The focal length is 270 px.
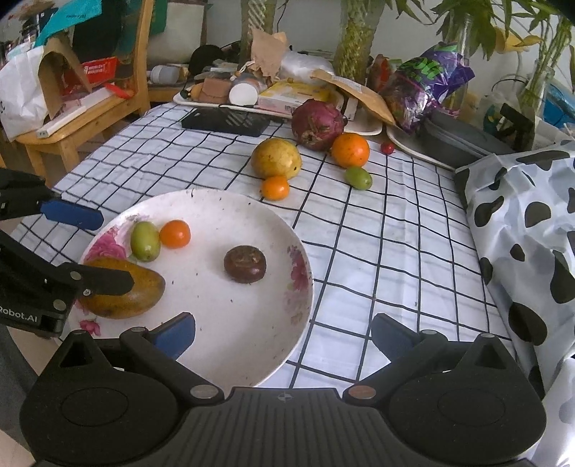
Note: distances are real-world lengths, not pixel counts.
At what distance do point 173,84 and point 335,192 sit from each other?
870mm

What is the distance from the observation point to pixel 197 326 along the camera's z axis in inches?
7.75

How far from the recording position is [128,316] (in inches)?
7.01

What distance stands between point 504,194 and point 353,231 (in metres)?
0.235

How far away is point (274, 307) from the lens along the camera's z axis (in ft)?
0.684

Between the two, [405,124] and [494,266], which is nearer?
[494,266]

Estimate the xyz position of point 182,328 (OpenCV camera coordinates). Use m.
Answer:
(-0.046, 0.035, 0.112)

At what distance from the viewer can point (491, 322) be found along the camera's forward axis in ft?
0.720

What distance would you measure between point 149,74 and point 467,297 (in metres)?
1.118

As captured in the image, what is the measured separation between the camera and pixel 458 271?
0.260 meters

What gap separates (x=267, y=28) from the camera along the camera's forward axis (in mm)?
467

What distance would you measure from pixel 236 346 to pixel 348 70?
0.554 metres

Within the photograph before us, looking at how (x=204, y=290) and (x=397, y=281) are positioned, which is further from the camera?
(x=397, y=281)

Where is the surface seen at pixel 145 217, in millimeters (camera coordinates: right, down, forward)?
(-139, -33, 242)

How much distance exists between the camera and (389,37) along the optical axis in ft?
2.378

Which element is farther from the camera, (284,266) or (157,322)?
(284,266)

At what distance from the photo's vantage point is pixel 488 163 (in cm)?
30.8
